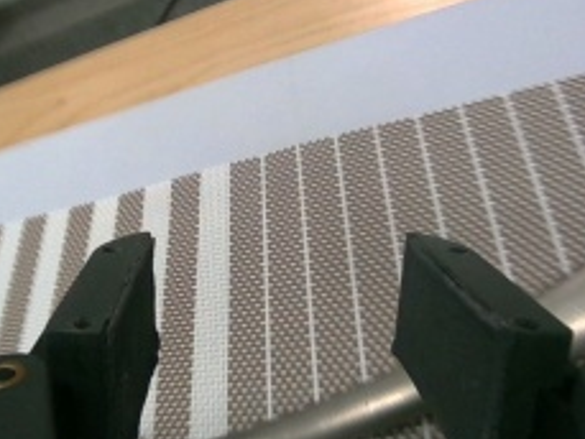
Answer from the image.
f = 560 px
### Distance from the spot at (364,90) to the spot at (361,241)? (in centimeters) Number only.
5.9

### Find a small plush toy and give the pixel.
no small plush toy visible

### At which pixel can you see a striped placemat, and how far away, in centimeters?
(289,195), 18.1 centimetres

